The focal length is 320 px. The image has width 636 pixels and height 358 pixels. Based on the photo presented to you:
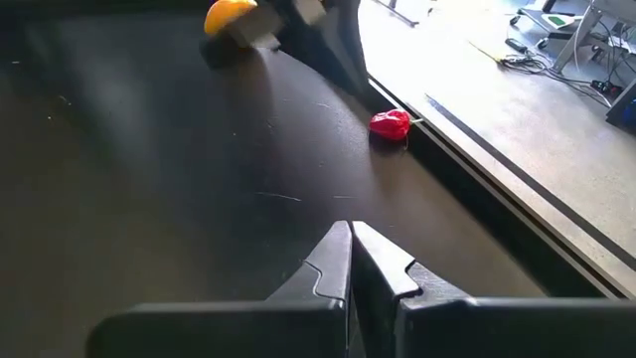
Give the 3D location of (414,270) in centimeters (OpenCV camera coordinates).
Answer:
(2.0, 2.0, 7.0)

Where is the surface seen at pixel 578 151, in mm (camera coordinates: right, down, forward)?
(1453, -164, 1823)

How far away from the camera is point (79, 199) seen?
235mm

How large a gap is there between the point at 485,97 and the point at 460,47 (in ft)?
2.53

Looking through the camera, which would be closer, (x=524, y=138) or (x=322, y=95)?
(x=322, y=95)

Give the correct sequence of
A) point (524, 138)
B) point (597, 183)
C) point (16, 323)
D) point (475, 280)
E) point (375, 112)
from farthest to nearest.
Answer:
1. point (524, 138)
2. point (597, 183)
3. point (375, 112)
4. point (475, 280)
5. point (16, 323)

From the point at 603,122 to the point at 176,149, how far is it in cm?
267.1

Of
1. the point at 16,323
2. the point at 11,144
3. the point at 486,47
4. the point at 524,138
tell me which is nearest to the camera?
the point at 16,323

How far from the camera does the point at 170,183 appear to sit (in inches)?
10.08

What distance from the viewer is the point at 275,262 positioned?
0.22 metres

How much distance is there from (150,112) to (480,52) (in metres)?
2.92

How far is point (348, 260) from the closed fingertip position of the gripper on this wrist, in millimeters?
34

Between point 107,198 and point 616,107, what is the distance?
281.8cm

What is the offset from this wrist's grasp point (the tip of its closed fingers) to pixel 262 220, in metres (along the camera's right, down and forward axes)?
(-0.056, 0.011, 0.135)

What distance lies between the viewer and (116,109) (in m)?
0.31

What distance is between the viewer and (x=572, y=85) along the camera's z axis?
94.96 inches

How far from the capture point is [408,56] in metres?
2.43

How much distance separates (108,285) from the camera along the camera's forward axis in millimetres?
195

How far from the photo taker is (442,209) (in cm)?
27.5

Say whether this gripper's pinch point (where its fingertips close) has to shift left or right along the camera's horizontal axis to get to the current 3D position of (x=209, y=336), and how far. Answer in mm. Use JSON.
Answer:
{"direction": "left", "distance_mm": 23}

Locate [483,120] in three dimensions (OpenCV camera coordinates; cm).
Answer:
(95.4, -35.6, 192.3)

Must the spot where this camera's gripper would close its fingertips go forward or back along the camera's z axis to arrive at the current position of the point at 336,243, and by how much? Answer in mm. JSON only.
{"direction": "back", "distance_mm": 24}

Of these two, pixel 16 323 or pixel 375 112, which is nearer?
pixel 16 323

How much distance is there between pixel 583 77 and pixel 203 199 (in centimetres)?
314.9

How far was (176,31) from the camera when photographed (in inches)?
17.33

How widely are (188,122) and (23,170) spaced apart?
12.9cm

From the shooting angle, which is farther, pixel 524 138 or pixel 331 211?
pixel 524 138
